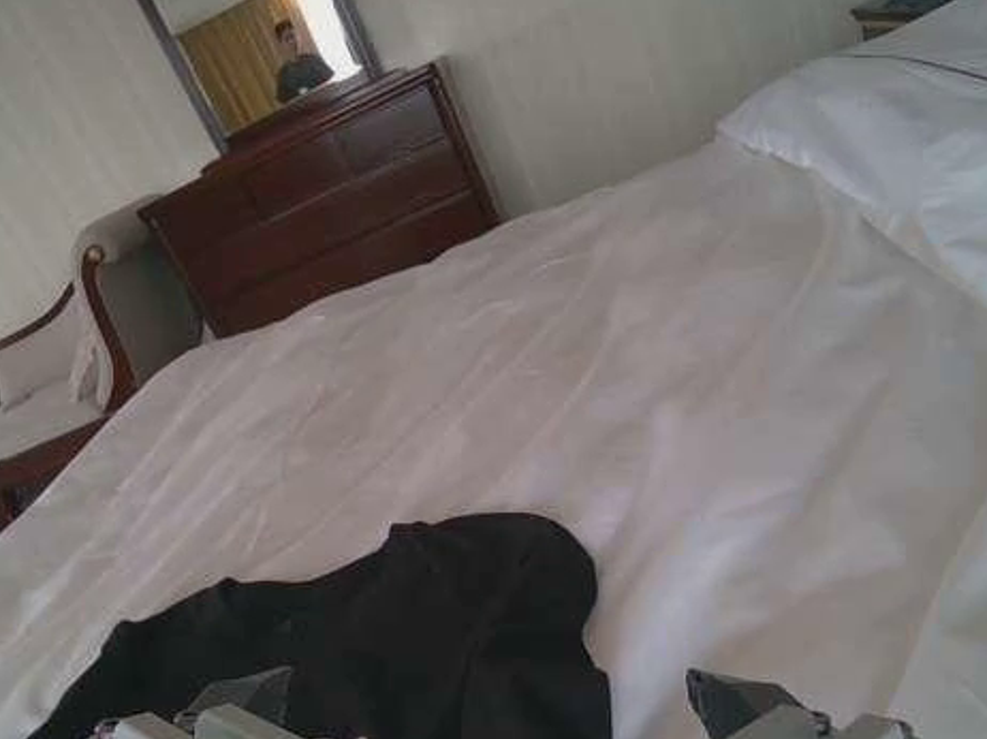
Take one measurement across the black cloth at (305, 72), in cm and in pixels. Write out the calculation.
Physical size: about 19.7 cm
Edges: (278, 87), (325, 62)
Size in the image = sqrt((325 - 278)^2 + (87 - 62)^2) = 53 px
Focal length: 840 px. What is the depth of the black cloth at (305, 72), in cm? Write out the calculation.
Distance = focal length * physical size / size in the image = 840 * 19.7 / 53 = 312.2 cm
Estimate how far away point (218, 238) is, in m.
2.935
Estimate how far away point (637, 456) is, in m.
0.620
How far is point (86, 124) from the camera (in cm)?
320.5
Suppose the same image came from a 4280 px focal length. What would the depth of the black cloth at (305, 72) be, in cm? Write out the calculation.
Distance = focal length * physical size / size in the image = 4280 * 19.7 / 53 = 1590.9 cm
